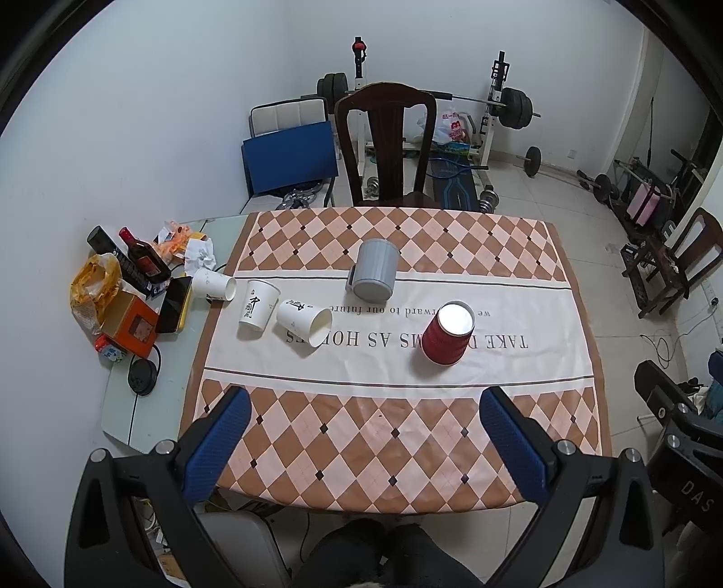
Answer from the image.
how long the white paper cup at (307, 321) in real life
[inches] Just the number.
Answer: 4.0
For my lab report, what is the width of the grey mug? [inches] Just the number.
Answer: 3.1
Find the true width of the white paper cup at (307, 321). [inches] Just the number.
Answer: 2.3
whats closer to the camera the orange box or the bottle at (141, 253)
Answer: orange box
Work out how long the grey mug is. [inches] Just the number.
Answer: 4.7
